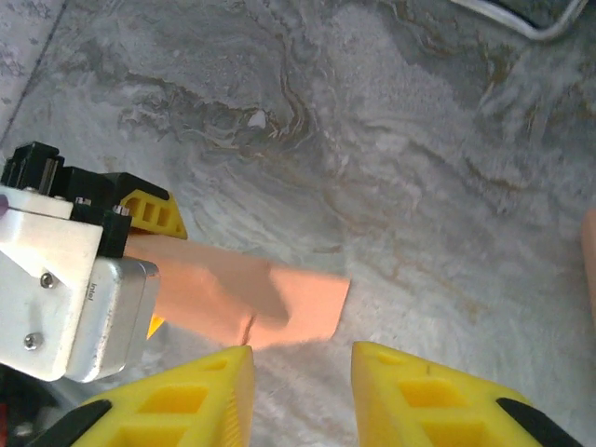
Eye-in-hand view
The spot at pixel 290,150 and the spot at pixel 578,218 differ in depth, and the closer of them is the spot at pixel 578,218.
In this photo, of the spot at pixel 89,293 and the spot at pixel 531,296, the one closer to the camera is the spot at pixel 89,293.
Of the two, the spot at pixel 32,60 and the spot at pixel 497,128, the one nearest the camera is the spot at pixel 497,128.
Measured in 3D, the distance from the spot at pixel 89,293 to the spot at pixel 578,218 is 24.4 cm.
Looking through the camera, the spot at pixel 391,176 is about 26.4 cm away.
